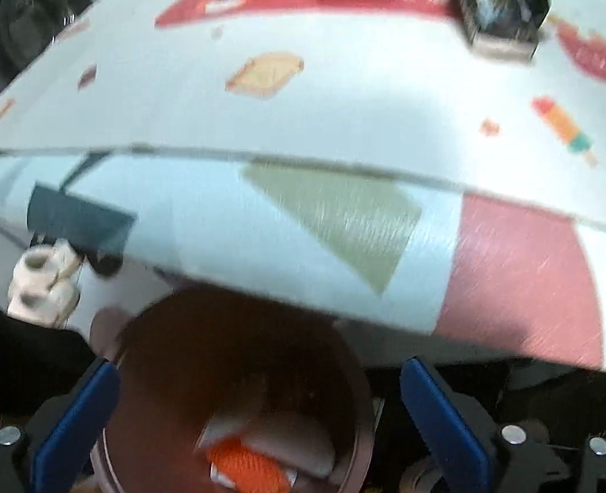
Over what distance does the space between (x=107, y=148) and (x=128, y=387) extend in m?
0.25

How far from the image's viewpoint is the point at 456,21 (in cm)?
22.2

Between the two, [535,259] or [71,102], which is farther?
[71,102]

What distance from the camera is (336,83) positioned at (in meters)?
0.19

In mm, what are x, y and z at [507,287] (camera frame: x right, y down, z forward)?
(84, 16, 126)

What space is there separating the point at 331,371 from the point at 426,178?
224mm

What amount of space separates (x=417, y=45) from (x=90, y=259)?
2.756 feet

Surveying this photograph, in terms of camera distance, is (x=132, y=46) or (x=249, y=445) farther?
(x=249, y=445)

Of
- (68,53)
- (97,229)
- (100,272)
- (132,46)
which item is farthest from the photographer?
(100,272)

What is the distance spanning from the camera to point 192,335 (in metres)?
0.36

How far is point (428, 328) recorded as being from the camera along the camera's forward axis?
13.2 cm

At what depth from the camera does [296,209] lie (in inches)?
6.17

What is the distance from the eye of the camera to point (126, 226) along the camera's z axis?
6.92 inches

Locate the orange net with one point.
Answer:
(247, 473)

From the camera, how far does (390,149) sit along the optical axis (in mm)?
162

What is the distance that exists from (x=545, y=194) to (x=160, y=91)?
0.25m

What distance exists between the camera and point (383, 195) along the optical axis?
152 mm

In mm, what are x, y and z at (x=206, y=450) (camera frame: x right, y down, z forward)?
(-119, 264, 390)
